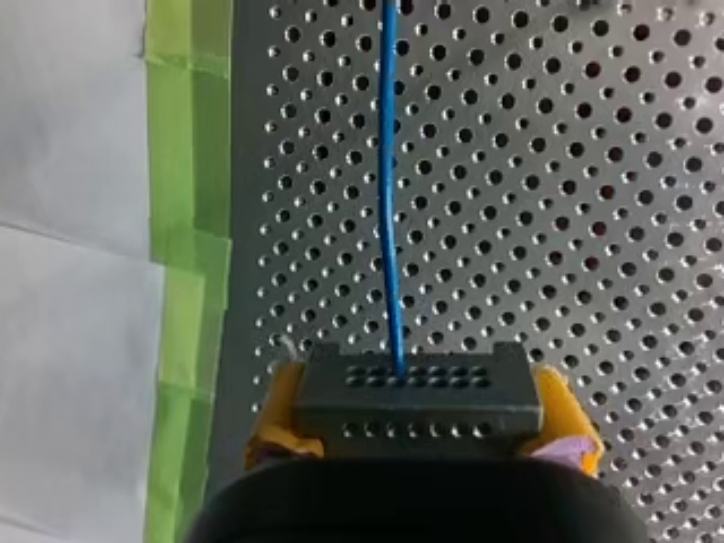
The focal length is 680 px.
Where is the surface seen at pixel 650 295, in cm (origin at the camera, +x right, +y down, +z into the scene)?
(16.0, 1.3, 37.0)

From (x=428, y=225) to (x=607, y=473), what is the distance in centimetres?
18.8

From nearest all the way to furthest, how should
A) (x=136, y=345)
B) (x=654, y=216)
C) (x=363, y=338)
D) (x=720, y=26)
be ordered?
(x=720, y=26)
(x=654, y=216)
(x=363, y=338)
(x=136, y=345)

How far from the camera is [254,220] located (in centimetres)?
41.3

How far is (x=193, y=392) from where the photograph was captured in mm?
457

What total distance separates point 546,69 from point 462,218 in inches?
3.54

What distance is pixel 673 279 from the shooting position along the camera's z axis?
36.5cm

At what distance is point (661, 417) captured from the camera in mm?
387

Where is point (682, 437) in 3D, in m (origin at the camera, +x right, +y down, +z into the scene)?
(0.188, 0.098, 0.388)

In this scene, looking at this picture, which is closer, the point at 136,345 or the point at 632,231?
the point at 632,231

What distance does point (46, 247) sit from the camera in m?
0.455

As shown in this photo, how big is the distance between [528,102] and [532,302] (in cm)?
11.1

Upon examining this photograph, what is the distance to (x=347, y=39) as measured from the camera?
0.371 meters

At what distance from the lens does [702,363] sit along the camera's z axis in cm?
37.6

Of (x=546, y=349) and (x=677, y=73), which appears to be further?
(x=546, y=349)

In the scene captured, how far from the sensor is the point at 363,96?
377 millimetres

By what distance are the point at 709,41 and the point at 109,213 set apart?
0.351 m
